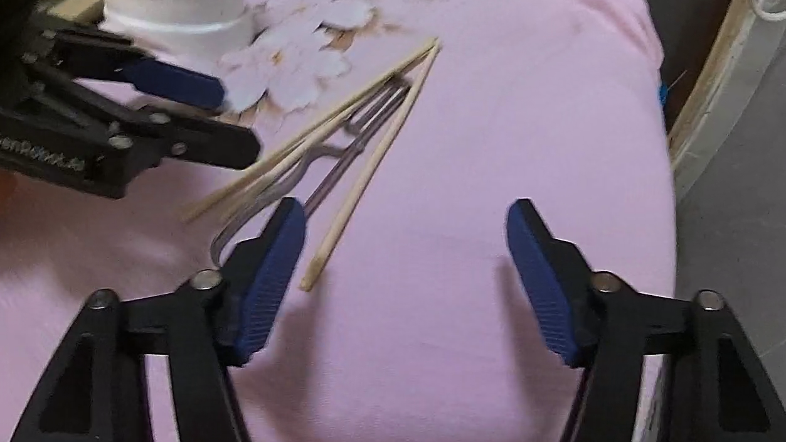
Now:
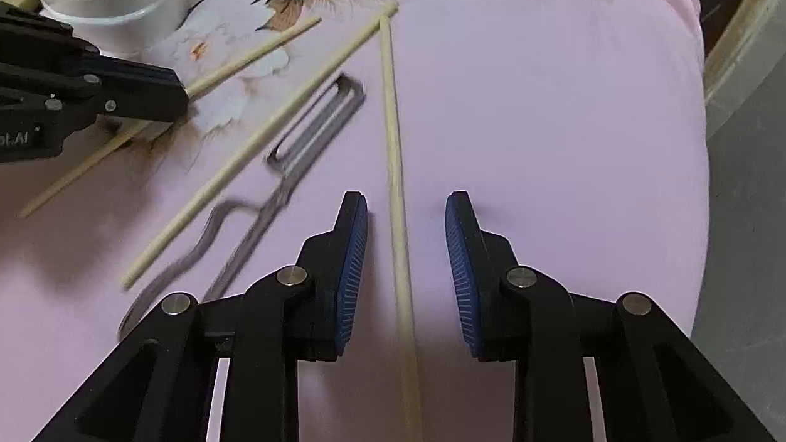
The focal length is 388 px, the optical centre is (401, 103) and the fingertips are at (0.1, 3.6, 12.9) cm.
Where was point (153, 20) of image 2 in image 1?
[231, 34]
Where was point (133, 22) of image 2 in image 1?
[214, 33]
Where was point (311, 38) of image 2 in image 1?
[365, 56]
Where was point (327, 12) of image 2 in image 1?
[374, 40]
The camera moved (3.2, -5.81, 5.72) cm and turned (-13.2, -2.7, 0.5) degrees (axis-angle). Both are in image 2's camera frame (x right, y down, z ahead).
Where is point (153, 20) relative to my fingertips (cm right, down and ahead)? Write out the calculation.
Match in image 1: (231, 34)
Lens distortion: too large to triangulate
Depth ≈ 18.5 cm
Right of the camera ≈ -14.2 cm
Down from the camera ≈ -4.8 cm
Offset = (right, down, depth) - fingertips = (-14.2, -4.8, 18.5) - (0.1, 3.6, 12.9) = (-14.3, -8.4, 5.6) cm
Between the fingers? no
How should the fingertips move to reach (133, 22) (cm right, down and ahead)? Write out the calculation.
Match in image 1: (214, 33)
Lens distortion: too large to triangulate
Depth ≈ 17.7 cm
Right of the camera ≈ -15.2 cm
Down from the camera ≈ -4.6 cm
Offset = (right, down, depth) - fingertips = (-15.2, -4.6, 17.7) - (0.1, 3.6, 12.9) = (-15.3, -8.2, 4.8) cm
Between the fingers? no
